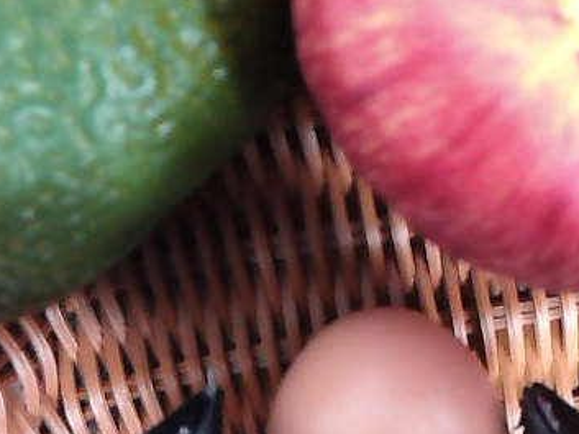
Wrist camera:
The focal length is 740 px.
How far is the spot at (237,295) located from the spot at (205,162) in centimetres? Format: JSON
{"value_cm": 4.6}
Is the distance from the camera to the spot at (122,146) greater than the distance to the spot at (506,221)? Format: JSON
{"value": true}
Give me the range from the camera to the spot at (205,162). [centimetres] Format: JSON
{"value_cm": 10.3}
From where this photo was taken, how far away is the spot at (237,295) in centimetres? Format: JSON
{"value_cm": 14.4}
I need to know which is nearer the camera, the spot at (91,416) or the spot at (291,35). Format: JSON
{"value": "spot at (291,35)"}
